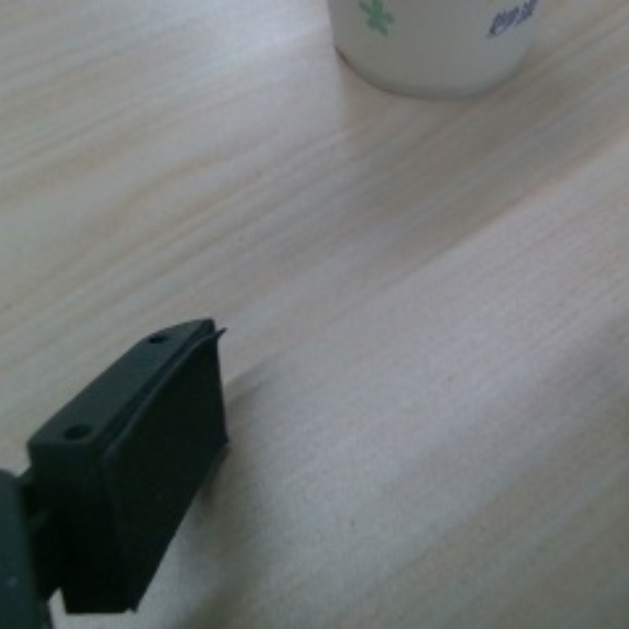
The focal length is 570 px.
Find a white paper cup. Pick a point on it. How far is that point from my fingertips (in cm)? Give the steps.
Where the fingertips would meet: pixel (437, 347), depth ≈ 11.2 cm
White paper cup: pixel (433, 48), depth ≈ 13.0 cm
Forward = object depth − fingertip depth = 13.0 − 11.2 = 1.8 cm
Right of the fingertips ≈ 0.1 cm
Down from the fingertips ≈ -6.7 cm
Total distance = √(forward² + right² + down²) = √(1.8² + 0.1² + (-6.7)²) = 6.9 cm
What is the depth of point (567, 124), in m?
0.137
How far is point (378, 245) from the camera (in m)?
0.120
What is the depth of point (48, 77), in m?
0.143
